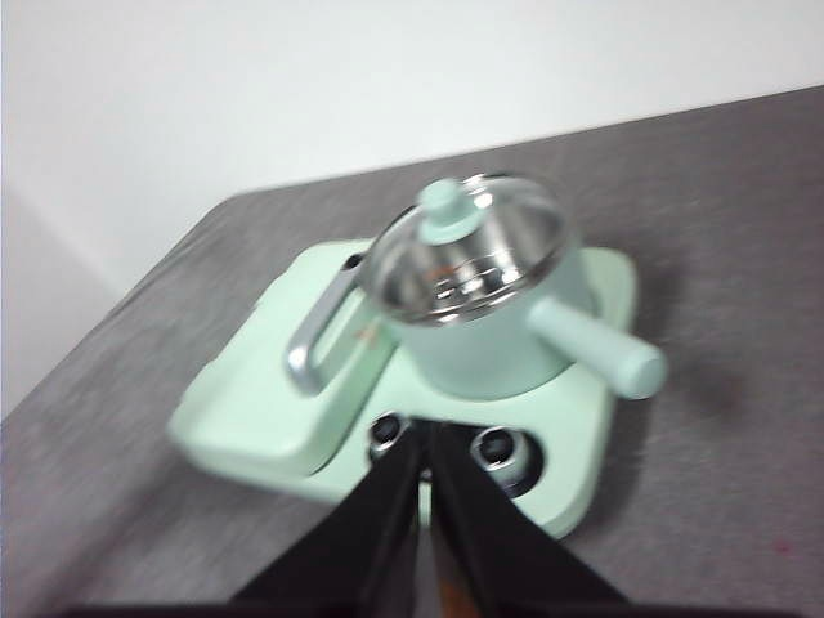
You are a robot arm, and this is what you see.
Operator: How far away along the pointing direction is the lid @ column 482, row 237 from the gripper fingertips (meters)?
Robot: Around 0.296 m forward.
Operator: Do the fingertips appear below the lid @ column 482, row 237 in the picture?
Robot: Yes.
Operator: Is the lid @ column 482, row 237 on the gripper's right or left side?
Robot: From what I can see, right.
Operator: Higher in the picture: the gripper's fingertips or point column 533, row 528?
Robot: In the picture, the gripper's fingertips appear higher than point column 533, row 528.
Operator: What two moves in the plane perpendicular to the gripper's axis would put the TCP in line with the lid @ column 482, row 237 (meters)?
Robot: Shift 0.042 m right and 0.030 m down.
